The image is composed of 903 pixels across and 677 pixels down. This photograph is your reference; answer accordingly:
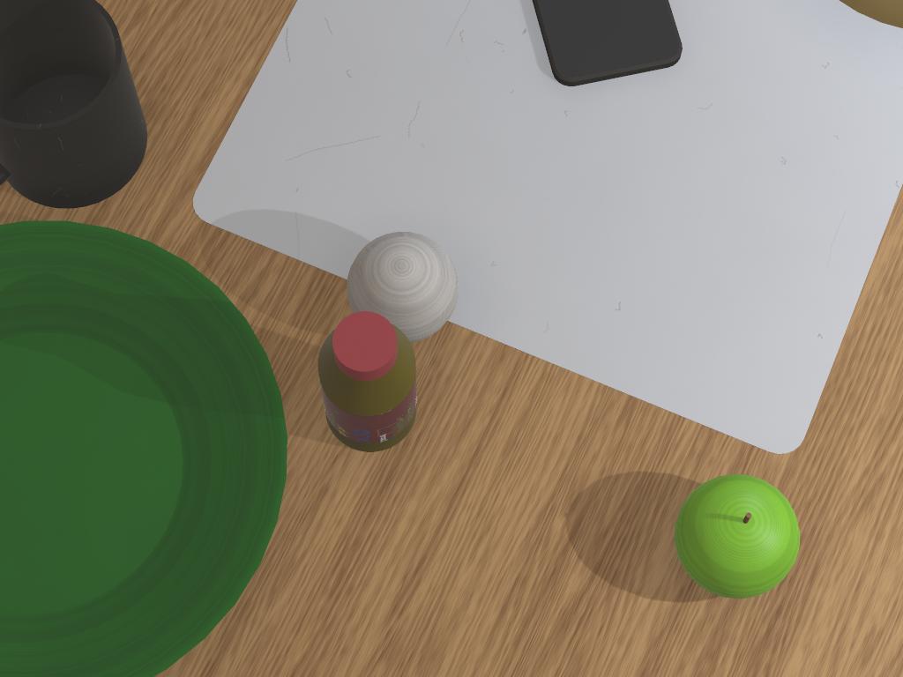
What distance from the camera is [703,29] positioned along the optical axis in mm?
1059

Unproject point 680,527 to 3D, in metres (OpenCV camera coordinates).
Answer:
(0.110, 0.091, 0.920)

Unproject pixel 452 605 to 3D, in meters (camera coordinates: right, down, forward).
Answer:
(0.001, 0.132, 0.943)

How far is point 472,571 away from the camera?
0.949 metres

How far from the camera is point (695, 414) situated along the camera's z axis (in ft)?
3.212

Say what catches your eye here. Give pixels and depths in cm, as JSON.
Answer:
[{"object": "bottle", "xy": [368, 383], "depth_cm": 89.7}]

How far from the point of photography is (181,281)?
979 mm

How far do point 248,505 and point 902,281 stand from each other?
362 millimetres

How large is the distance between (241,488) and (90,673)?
0.376ft

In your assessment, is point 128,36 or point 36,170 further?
point 128,36

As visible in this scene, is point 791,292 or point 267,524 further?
point 791,292

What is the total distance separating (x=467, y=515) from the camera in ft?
3.147

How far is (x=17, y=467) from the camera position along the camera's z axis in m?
0.962

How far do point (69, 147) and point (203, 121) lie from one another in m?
0.102

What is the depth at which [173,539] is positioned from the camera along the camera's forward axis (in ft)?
3.108

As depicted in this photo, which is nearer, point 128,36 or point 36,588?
point 36,588

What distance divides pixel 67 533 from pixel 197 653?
0.089m

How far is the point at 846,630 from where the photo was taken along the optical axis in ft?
3.084
